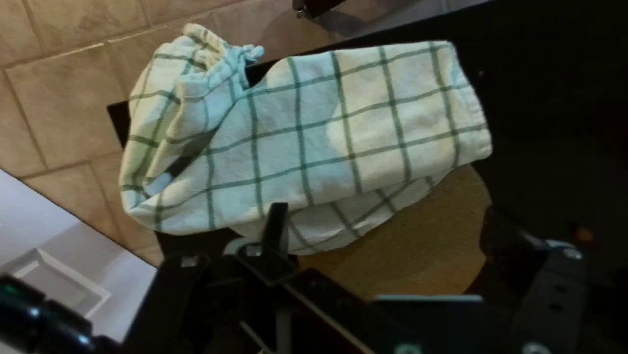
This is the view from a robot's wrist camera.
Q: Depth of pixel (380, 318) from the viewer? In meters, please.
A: 0.078 meters.
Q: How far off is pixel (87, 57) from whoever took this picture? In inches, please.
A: 40.2 inches.
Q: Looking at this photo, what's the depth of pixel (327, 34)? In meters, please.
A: 0.989 meters.
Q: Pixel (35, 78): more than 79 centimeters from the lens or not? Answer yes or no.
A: Yes.
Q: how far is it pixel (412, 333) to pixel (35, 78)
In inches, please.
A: 51.6 inches.
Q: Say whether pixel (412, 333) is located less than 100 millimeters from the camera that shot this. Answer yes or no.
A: Yes.
